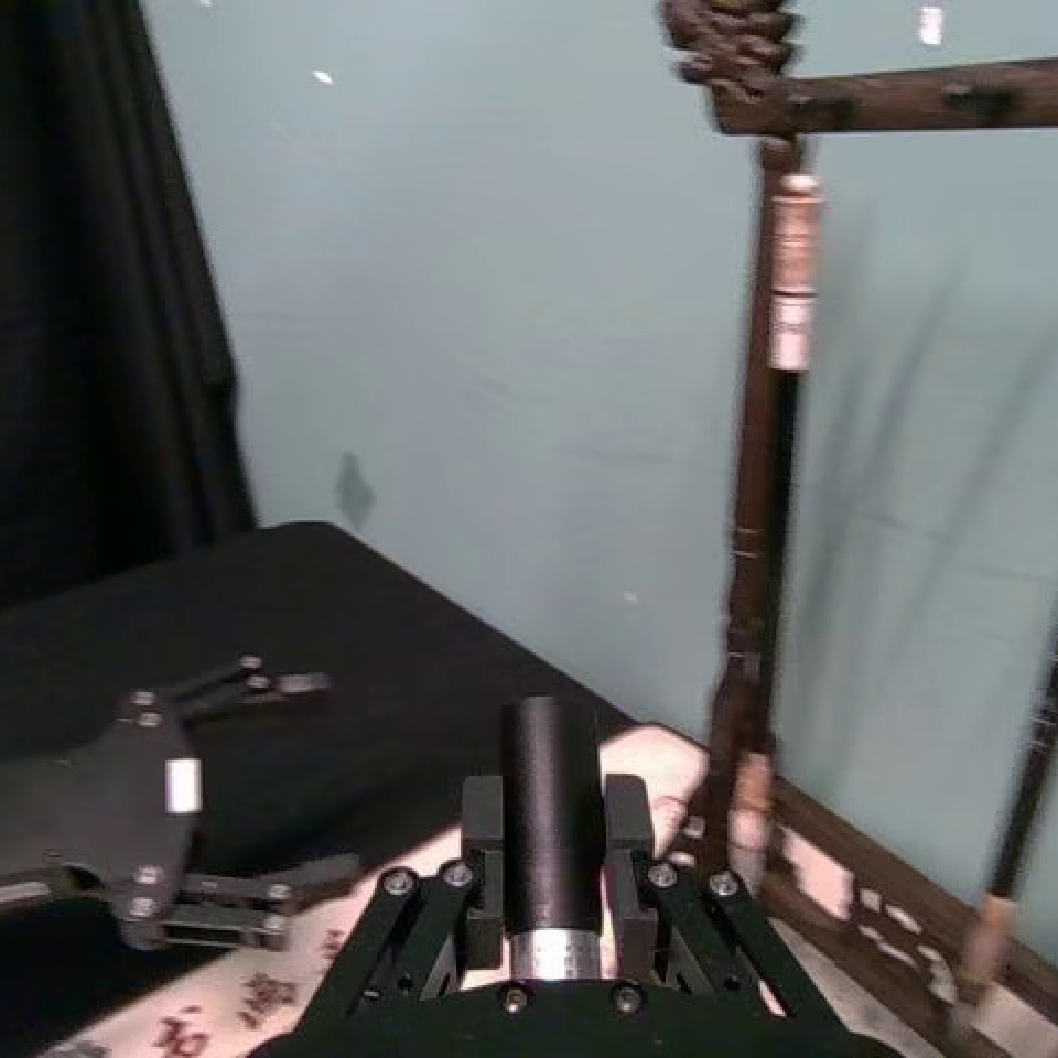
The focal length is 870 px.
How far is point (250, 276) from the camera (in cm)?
79.2
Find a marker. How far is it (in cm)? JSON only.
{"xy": [556, 818], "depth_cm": 15.4}
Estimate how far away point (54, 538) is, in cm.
87.1
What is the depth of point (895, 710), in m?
0.39
